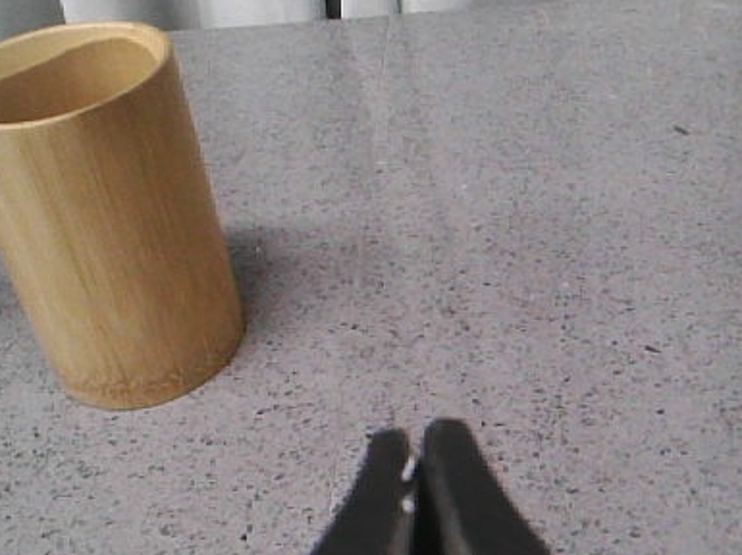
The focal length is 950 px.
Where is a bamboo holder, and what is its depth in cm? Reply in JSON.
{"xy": [66, 120], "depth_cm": 30.1}
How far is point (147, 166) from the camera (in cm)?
32.6
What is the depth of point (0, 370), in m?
0.399
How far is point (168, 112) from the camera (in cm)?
33.1
